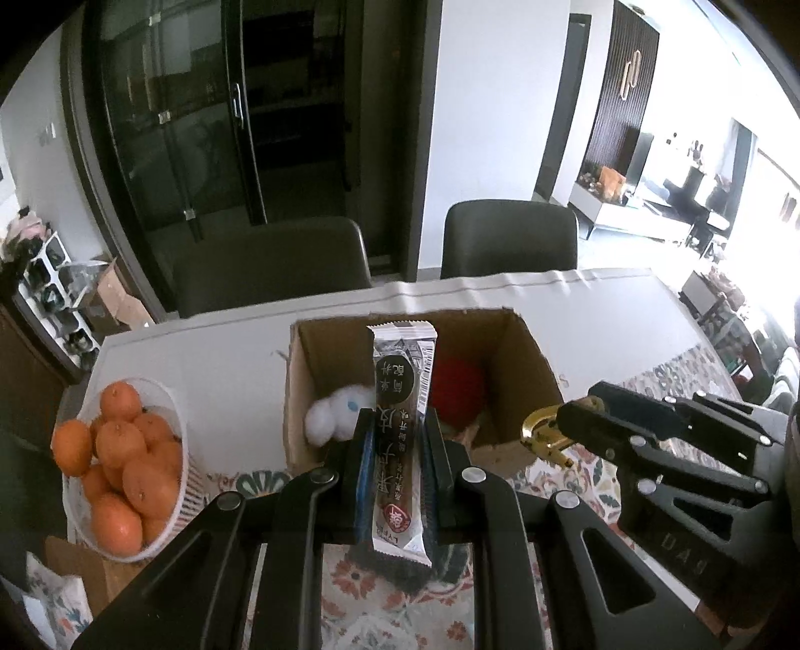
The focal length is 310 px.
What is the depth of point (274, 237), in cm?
47.3
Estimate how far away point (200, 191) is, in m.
1.07
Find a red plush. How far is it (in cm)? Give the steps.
Location: (458, 385)
Edge pixels: (453, 427), (462, 360)
Span in pixels = √((462 − 453)² + (427 − 360)²) = 68 px
Actual span ≈ 8.1 cm
Depth = focal length × actual span ÷ span in pixels = 310 × 8.1 ÷ 68 = 36.9 cm
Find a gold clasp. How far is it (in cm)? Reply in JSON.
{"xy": [543, 435], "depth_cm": 15.0}
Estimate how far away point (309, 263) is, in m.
0.51
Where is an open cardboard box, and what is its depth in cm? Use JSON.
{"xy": [530, 359], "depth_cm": 29.5}
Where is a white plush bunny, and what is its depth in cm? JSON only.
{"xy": [333, 413], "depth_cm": 30.0}
